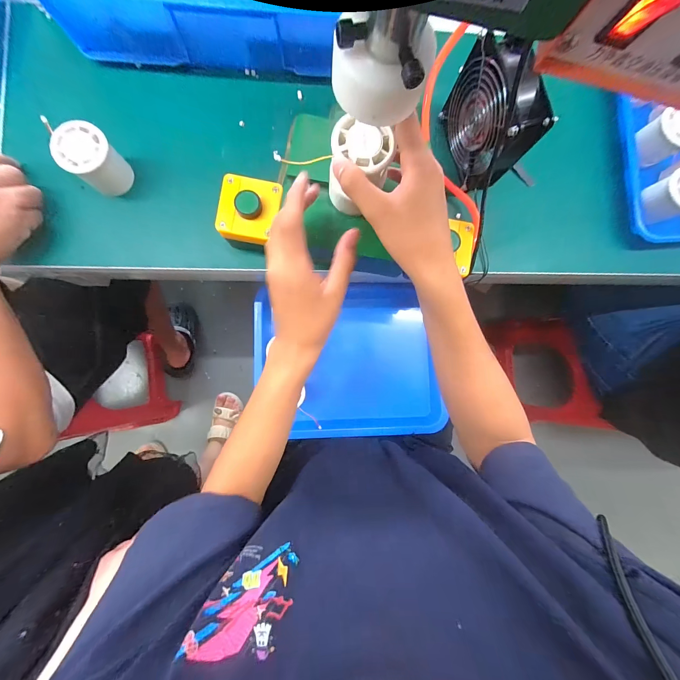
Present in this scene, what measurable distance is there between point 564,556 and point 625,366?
0.58 meters

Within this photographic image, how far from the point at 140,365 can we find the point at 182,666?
1.08m

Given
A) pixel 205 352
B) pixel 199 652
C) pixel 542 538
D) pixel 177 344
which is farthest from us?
pixel 205 352

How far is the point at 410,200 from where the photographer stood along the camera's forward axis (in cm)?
24.5

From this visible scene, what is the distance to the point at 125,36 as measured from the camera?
1.170 ft

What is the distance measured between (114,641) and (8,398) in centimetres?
32.1

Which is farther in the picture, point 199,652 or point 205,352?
point 205,352

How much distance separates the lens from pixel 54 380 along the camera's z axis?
539 millimetres

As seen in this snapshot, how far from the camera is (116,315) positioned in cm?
65.5

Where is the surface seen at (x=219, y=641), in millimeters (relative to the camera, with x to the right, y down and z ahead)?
(-82, 206, 203)

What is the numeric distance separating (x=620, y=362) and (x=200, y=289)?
1.15 metres

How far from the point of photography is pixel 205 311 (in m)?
1.04

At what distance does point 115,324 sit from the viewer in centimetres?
65.7

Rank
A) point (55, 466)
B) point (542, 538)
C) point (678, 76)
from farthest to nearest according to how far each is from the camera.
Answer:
point (55, 466)
point (542, 538)
point (678, 76)

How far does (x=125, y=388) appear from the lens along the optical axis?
1.03 meters

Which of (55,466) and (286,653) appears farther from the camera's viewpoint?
(55,466)

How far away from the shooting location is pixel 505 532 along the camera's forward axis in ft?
0.81

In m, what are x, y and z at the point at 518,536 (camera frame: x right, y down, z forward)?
(0.143, 0.157, 0.239)

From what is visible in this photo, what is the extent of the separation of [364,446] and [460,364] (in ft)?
0.74

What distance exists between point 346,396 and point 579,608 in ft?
1.34

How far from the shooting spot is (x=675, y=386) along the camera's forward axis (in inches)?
21.42

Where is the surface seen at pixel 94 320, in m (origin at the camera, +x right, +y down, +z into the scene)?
(-0.489, -0.040, 0.591)
